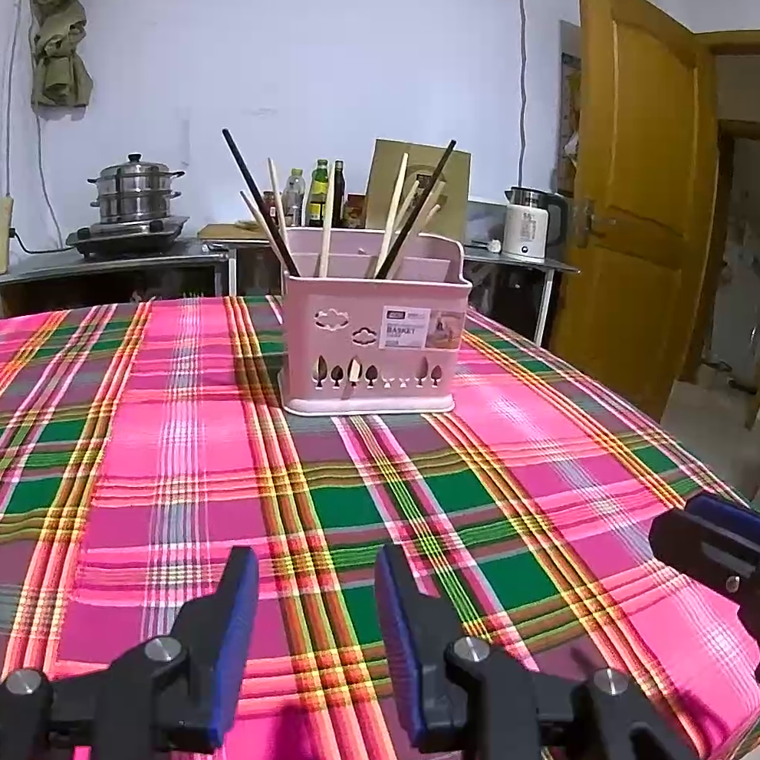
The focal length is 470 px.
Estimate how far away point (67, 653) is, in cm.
17.4
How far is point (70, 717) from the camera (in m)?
0.061
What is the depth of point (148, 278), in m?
1.293
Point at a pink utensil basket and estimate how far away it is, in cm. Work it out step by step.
Location: (365, 344)
Opposite edges: (283, 320), (463, 327)
Size in the image = sqrt((463 - 283)^2 + (327 - 320)^2) = 180 px
Physical size ≈ 14.2 cm
Depth = focal length * physical size / size in the image = 470 * 14.2 / 180 = 37.1 cm
